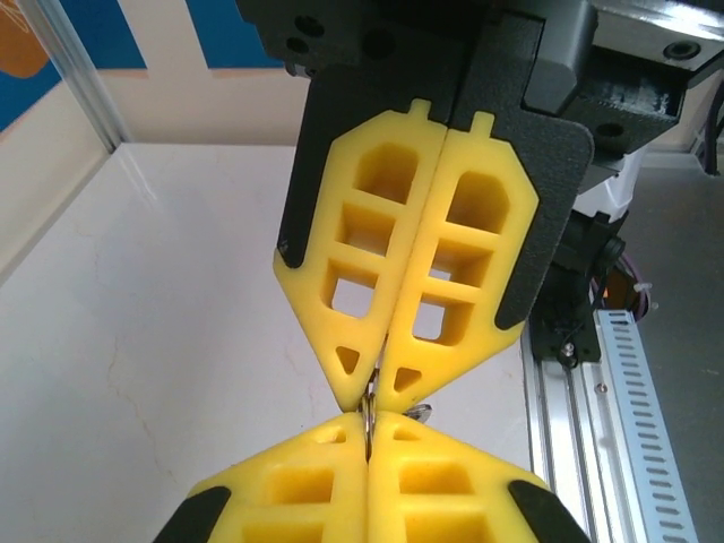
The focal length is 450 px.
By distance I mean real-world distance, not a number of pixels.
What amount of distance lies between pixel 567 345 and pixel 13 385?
635 mm

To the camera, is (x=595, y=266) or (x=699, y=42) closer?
(x=699, y=42)

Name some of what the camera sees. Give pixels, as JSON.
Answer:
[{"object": "wire", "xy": [370, 411]}]

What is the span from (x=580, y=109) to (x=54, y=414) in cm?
58.6

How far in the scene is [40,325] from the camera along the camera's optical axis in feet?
1.874

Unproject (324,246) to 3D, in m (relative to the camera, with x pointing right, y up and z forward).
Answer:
(-0.007, 0.005, 0.085)

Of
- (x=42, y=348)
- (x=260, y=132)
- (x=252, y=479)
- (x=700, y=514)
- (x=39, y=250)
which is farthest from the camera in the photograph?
(x=260, y=132)

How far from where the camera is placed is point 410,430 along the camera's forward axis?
0.268 ft

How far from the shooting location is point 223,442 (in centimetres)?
45.5

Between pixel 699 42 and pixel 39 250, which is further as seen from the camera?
pixel 39 250

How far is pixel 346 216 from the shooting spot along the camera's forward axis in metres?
0.087

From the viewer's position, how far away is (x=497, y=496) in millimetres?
62

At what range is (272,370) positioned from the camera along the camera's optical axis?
505 millimetres

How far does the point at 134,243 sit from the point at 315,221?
26.15 inches

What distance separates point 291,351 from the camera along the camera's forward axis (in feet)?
1.706

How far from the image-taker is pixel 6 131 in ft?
2.166

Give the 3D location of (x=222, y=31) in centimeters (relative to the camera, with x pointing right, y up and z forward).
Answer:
(-21.8, 37.2, 68.5)

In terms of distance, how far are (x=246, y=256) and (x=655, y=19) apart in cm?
58.8
